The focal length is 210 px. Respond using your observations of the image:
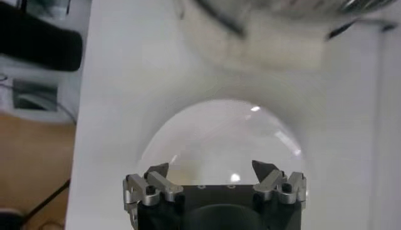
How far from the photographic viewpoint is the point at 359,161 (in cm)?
41.9

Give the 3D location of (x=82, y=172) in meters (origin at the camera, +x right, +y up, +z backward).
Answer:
(-0.211, -0.094, -0.361)

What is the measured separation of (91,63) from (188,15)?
200mm

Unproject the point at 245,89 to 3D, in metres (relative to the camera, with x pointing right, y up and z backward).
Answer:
(0.083, 0.057, -0.400)

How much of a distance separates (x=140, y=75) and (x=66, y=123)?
685 mm

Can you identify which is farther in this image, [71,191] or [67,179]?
[67,179]

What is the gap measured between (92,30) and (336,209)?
58.7cm

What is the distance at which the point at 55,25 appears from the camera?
81.1cm

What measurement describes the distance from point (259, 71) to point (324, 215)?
1.041 feet

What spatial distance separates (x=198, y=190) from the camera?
159mm

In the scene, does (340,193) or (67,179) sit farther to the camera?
(67,179)

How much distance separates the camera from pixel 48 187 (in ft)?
3.284

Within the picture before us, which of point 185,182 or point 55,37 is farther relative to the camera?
point 55,37

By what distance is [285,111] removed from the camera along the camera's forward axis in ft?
1.335

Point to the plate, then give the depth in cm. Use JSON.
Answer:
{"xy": [213, 147], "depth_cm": 38.4}

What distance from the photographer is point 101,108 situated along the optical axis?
370mm

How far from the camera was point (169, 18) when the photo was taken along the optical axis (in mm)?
390

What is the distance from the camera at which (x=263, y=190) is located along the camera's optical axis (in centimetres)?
15.5
